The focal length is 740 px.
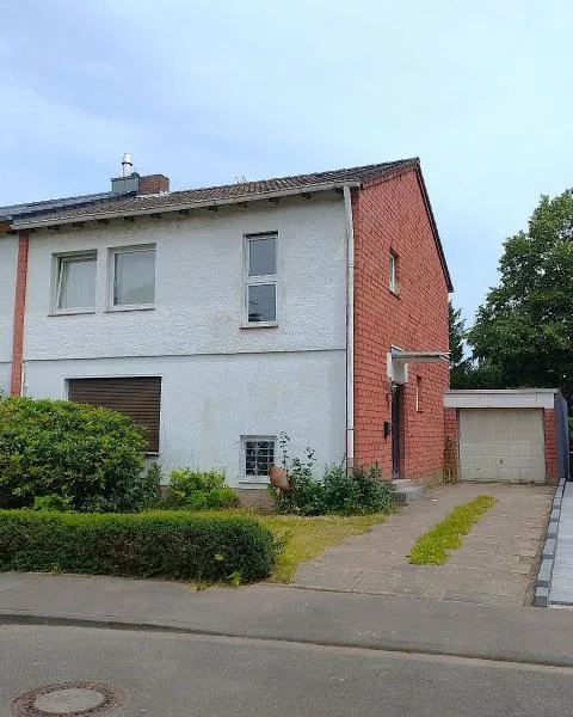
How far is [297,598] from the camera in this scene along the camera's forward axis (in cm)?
715

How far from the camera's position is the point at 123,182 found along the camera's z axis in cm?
2280

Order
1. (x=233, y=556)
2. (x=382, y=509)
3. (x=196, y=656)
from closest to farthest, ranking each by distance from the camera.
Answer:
1. (x=196, y=656)
2. (x=233, y=556)
3. (x=382, y=509)

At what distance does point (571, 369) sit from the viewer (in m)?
27.1

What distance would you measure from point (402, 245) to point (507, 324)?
463 inches

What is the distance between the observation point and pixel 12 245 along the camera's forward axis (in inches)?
642

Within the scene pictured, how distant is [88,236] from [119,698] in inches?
479

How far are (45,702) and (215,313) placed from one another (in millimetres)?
9941

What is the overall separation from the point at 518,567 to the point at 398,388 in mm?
8213

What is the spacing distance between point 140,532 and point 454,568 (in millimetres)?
3495

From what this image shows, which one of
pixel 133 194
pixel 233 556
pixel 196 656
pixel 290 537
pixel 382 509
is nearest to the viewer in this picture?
pixel 196 656

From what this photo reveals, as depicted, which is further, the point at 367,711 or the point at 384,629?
the point at 384,629

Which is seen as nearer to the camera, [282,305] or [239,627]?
[239,627]

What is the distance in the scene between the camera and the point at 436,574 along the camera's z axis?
26.1 ft

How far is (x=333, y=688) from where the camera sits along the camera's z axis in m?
4.93

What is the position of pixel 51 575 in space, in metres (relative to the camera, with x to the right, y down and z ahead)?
(-2.64, 2.44, 8.34)

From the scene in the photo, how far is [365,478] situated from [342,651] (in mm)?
6948

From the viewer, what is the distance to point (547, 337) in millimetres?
26219

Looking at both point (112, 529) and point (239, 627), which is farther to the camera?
point (112, 529)

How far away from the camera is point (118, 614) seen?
6.71 meters

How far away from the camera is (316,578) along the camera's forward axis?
7863mm

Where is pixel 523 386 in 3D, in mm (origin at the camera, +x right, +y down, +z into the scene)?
(8827, 1045, 27609)

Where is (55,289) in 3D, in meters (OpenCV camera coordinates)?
(-4.96, -1.47, 15.91)
